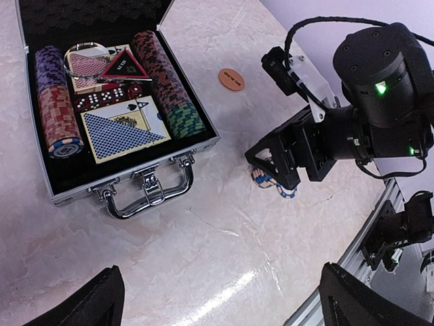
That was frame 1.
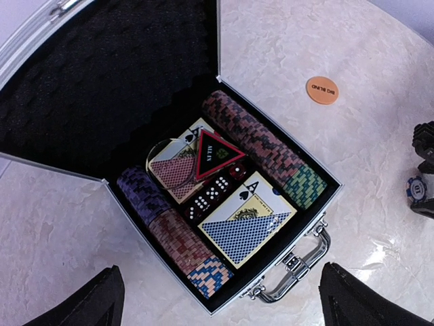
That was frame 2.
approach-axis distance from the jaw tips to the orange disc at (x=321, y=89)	26.7 centimetres.
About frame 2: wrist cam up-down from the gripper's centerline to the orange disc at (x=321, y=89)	Up by 4.4 centimetres.
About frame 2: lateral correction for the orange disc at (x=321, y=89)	Right.
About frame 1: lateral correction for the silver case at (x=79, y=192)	Left.
